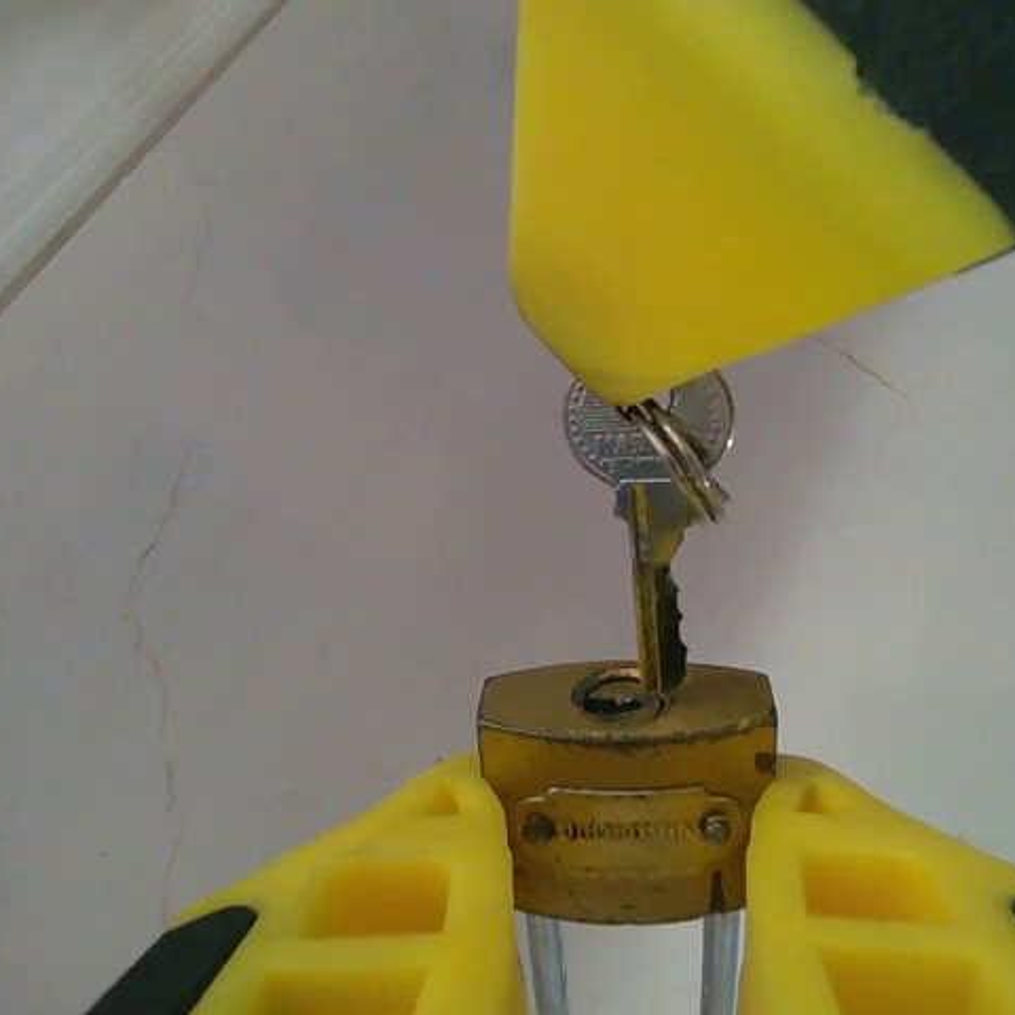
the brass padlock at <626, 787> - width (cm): 2.6
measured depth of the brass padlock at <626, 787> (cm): 8.0
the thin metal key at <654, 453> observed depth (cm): 8.3
